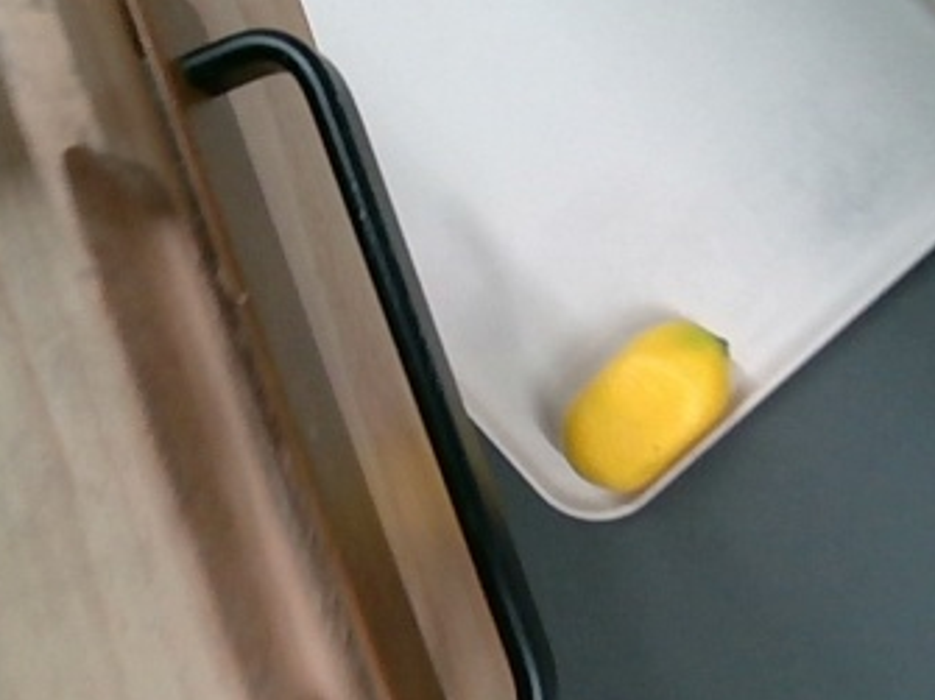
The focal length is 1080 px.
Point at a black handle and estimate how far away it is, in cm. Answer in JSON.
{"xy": [249, 54], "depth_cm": 20.9}
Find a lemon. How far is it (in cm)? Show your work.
Location: (657, 394)
Endpoints: (581, 472), (715, 337)
Apparent size = sqrt((715 - 581)**2 + (472 - 337)**2) = 190 px
Actual size ~ 7.9 cm
Depth = focal length * actual size / apparent size = 1080 * 7.9 / 190 = 44.9 cm
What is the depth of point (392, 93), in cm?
49.0
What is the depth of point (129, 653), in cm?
29.5
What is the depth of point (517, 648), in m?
0.213
